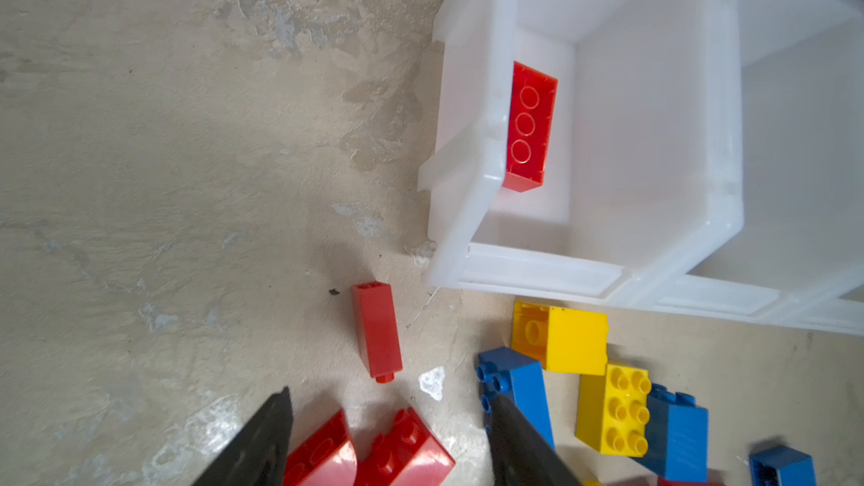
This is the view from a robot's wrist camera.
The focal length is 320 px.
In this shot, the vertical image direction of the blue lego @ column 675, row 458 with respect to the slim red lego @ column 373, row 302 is down.
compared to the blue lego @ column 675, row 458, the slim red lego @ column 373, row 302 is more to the left in this shot.
